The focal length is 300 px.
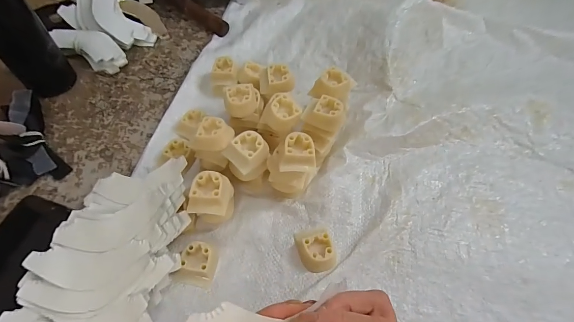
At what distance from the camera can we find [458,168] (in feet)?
1.296

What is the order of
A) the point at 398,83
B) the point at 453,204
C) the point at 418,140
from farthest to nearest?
the point at 398,83, the point at 418,140, the point at 453,204

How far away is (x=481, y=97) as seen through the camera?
45.3 cm

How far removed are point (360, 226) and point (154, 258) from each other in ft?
0.724

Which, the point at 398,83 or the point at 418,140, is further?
the point at 398,83

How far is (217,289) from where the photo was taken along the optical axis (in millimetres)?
289

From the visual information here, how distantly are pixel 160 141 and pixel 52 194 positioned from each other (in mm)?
133

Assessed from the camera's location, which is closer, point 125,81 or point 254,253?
point 254,253

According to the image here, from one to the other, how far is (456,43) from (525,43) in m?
0.118

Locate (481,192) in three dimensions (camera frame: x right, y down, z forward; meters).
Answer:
(0.242, 0.040, 0.377)

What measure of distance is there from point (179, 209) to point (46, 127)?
0.786ft

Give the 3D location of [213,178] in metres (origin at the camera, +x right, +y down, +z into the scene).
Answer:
(-0.072, 0.017, 0.288)

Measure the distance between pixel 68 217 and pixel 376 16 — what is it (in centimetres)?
48.7

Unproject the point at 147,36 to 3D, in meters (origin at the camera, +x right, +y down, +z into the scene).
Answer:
(-0.223, -0.198, 0.470)

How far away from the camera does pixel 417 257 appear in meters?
0.327

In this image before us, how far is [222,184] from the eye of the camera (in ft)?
0.937

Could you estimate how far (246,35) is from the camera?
480 mm

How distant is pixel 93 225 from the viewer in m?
0.293

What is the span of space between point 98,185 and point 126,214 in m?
0.066

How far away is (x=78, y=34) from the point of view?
0.448 meters

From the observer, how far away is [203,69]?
17.16 inches

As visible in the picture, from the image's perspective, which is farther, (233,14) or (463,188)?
(233,14)

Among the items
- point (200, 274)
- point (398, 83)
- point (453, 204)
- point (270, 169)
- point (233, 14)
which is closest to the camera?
point (200, 274)
